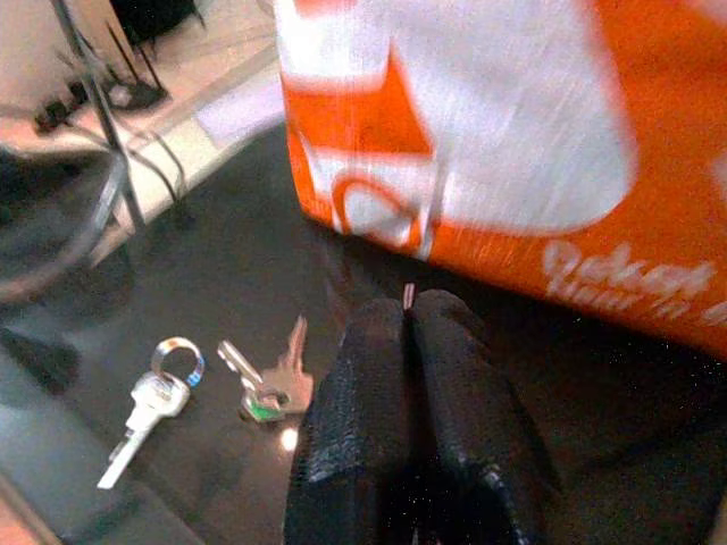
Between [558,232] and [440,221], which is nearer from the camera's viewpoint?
[558,232]

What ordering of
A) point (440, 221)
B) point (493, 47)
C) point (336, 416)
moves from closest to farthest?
point (336, 416) < point (493, 47) < point (440, 221)

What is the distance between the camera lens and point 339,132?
205 millimetres

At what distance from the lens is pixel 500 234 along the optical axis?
0.631 feet

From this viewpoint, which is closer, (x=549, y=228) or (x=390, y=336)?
(x=390, y=336)

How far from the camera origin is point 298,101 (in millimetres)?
212

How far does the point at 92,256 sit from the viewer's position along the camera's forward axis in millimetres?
273

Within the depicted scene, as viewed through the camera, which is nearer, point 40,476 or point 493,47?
point 493,47

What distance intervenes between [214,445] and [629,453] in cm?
17.4

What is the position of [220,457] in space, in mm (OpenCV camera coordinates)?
(-61, 80, 192)

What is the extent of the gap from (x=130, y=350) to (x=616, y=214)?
226mm

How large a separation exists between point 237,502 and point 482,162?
6.45 inches

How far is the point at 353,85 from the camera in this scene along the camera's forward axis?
18.3 cm

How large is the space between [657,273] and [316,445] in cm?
16.0

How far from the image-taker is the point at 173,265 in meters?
0.262

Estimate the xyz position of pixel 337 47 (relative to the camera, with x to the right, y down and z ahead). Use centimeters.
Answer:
(-1.0, -8.6, 17.7)

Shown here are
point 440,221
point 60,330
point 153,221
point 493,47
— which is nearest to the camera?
point 493,47

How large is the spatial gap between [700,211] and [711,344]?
0.076 meters

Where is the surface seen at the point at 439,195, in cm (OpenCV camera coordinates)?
(3.2, -3.1, 19.5)

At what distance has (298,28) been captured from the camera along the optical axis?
0.185 metres

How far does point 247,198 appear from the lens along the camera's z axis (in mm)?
290

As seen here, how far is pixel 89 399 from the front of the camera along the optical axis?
8.46 inches

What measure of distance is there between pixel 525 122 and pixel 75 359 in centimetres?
23.4
